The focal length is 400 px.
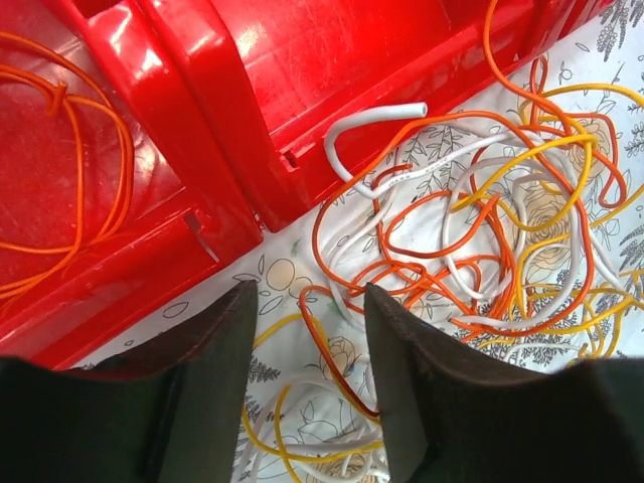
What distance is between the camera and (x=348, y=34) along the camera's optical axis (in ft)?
0.478

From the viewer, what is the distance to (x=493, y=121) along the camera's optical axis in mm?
170

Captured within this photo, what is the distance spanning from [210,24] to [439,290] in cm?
13.9

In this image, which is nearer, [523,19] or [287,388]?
[523,19]

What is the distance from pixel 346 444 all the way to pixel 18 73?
18.2 centimetres

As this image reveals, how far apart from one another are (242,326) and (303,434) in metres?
0.074

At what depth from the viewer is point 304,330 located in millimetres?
160

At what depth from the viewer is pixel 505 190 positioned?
17.6 centimetres

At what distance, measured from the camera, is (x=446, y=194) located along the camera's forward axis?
0.169 metres

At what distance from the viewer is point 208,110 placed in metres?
0.070

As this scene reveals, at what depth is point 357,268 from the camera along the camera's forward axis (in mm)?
163

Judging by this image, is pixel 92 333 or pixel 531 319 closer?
pixel 92 333

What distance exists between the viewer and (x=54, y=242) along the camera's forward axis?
129 mm

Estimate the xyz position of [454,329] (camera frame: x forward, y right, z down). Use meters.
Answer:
(0.179, 0.064, 0.038)

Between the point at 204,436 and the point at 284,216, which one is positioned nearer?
the point at 204,436

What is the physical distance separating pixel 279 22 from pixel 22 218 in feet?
0.355

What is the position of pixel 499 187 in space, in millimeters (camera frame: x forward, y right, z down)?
(175, 83, -26)
